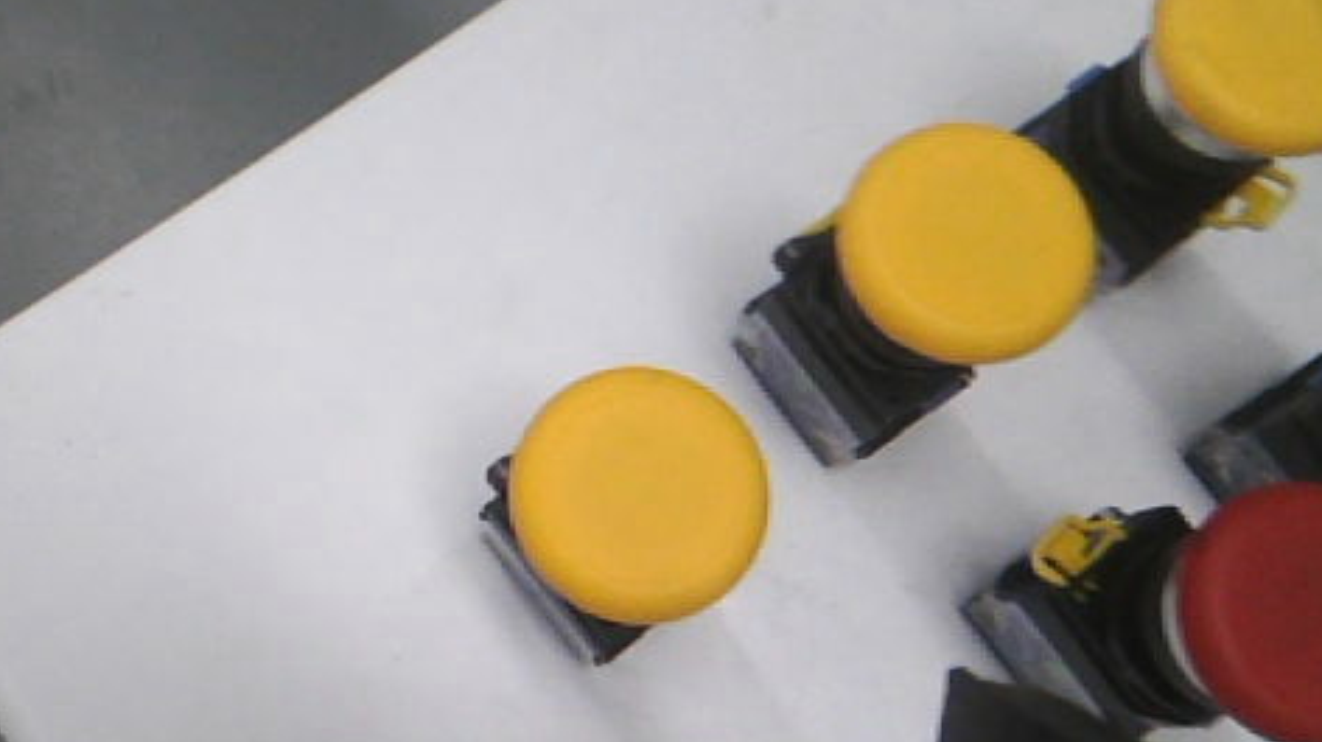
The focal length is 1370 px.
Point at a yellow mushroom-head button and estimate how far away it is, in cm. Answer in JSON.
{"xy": [1256, 7], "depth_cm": 21.8}
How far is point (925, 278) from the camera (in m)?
0.208
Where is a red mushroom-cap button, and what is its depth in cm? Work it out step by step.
Location: (1270, 567)
Edge pixels: (1264, 488), (1264, 735)
Span in the image = 735 − 488 = 247 px
True span ≈ 3.5 cm
Distance from the camera = focal length × true span / span in the image = 1370 × 3.5 / 247 = 19.4 cm
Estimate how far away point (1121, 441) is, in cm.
28.0
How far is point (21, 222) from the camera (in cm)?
110.0
